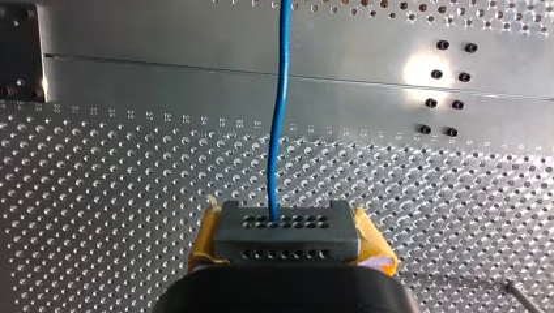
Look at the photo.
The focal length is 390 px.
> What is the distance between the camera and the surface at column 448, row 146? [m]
About 0.448 m
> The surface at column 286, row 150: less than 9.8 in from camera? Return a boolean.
False
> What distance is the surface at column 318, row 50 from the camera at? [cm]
About 41.5 cm
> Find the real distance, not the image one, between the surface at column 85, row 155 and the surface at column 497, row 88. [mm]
About 462 mm
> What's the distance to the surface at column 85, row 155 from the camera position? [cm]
About 44.8 cm
